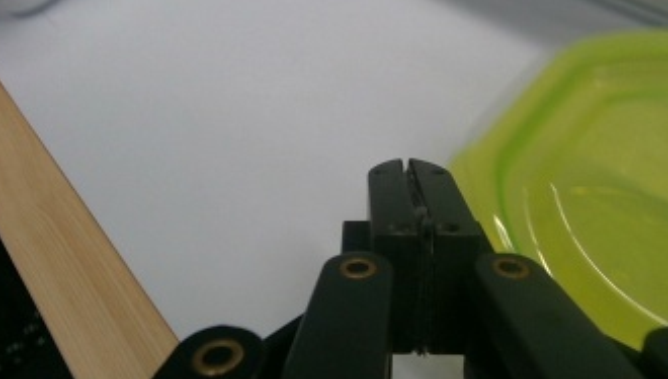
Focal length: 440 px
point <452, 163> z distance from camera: 18.1cm
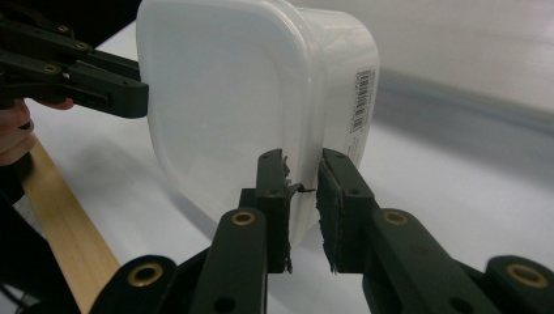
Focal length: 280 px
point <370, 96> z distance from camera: 14.5cm
